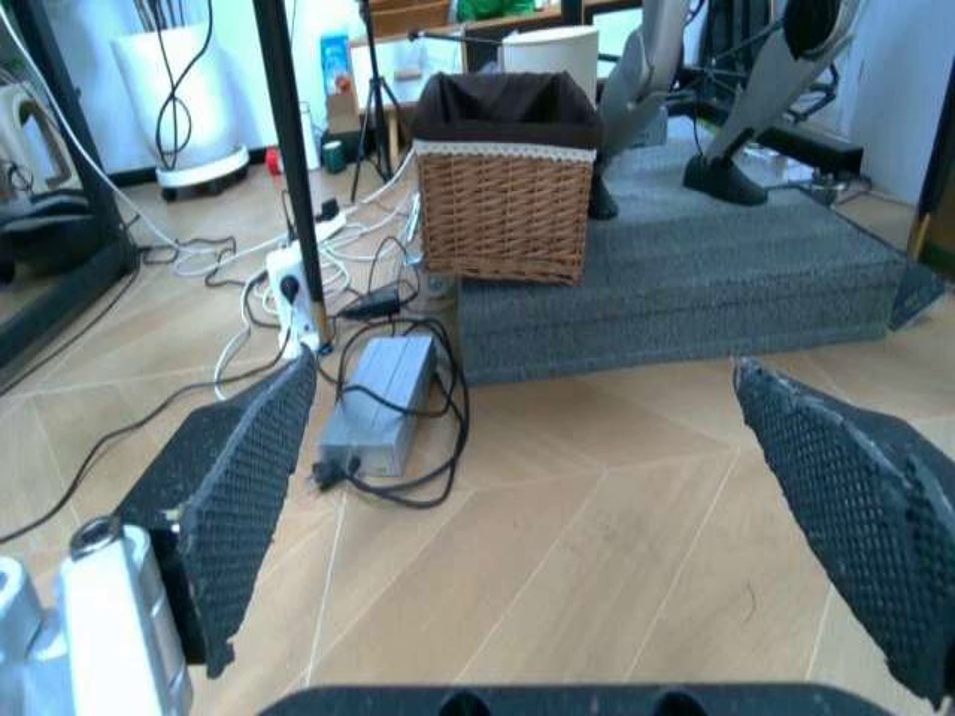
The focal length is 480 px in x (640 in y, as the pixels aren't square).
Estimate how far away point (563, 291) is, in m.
0.86
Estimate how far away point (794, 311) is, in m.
0.85
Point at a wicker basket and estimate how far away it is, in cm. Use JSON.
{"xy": [502, 202], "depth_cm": 83.2}
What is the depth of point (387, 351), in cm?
92.7
